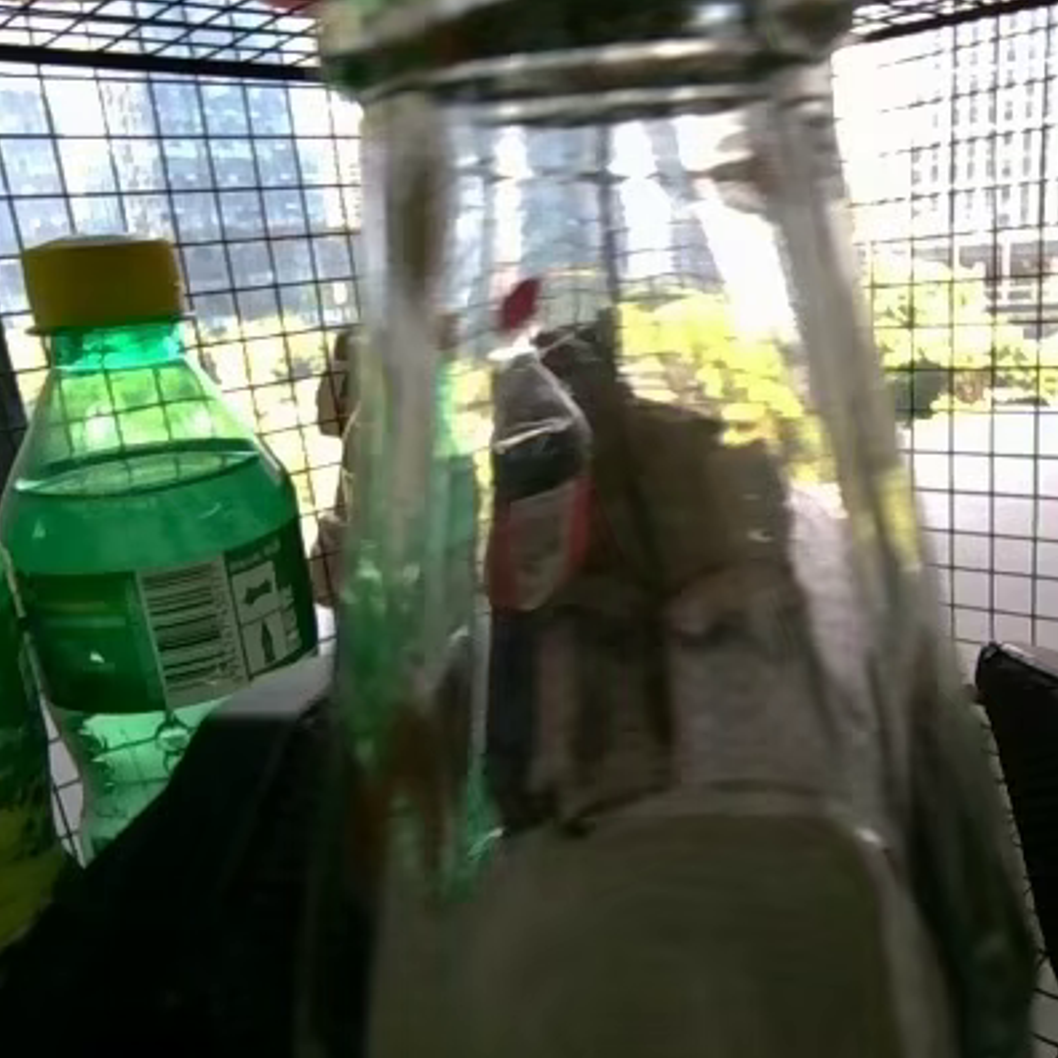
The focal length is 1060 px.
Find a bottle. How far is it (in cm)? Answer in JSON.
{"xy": [148, 524], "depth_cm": 20.2}
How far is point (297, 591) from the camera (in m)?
0.225
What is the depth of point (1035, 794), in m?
0.081
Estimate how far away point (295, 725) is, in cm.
7.5
